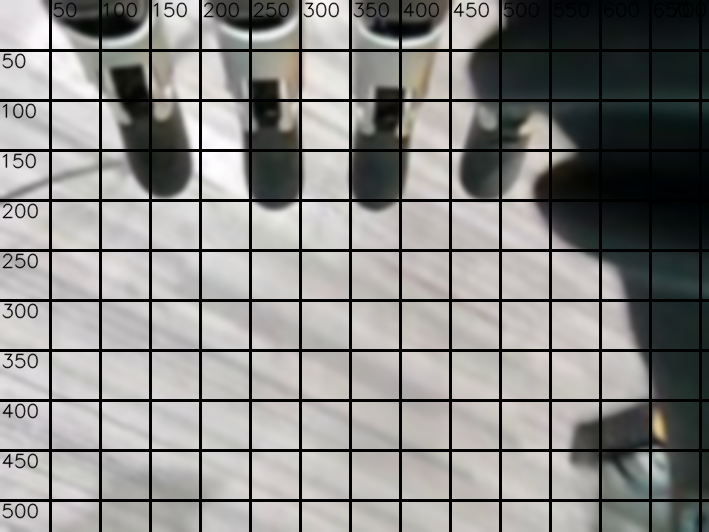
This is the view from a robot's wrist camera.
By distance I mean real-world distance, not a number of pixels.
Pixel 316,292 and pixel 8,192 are 29.5 centimeters apart.
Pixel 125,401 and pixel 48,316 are 9.8 centimeters apart.
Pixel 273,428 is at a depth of 64.7 centimeters.
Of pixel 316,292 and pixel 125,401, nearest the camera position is pixel 125,401.
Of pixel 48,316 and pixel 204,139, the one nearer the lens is pixel 48,316.
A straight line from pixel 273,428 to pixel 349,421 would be 7.7 centimeters long.
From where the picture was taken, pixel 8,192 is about 64.0 centimeters away.
